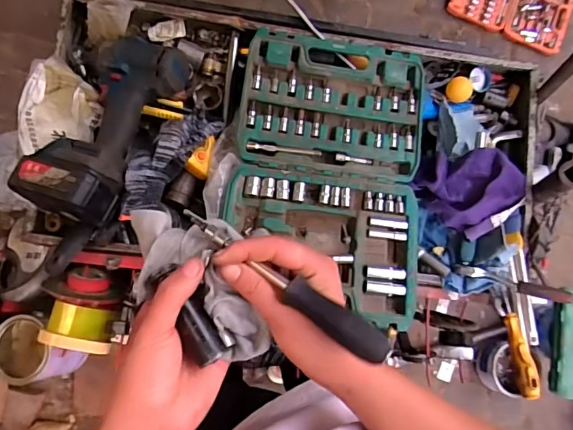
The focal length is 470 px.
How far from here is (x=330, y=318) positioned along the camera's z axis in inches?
12.63

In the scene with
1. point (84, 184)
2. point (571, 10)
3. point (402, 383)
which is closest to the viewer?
point (402, 383)

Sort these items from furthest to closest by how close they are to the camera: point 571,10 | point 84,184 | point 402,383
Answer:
1. point 571,10
2. point 84,184
3. point 402,383

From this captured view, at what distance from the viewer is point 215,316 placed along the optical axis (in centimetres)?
34.3

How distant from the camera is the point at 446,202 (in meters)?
0.63

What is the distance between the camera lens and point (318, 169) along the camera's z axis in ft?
2.02

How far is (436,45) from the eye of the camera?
67.2 centimetres

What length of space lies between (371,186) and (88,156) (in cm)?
34.3

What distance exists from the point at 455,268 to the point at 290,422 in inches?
14.06

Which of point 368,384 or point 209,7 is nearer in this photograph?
point 368,384

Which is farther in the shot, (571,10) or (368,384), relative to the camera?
(571,10)

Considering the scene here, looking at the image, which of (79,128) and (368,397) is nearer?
(368,397)

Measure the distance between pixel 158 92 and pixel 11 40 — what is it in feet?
3.30

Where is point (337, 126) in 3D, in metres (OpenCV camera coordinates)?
(0.070, -0.120, 0.637)

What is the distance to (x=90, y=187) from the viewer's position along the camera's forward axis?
1.793ft

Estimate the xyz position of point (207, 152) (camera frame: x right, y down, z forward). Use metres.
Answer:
(-0.106, -0.084, 0.643)

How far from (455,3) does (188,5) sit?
3.289 feet

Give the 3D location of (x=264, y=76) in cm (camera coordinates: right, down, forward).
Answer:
(-2.9, -18.9, 64.4)

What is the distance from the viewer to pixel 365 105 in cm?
64.4

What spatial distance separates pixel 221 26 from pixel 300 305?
1.640 feet

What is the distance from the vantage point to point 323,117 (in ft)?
2.10

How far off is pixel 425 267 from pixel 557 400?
855mm

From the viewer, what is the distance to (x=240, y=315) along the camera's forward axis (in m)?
0.35
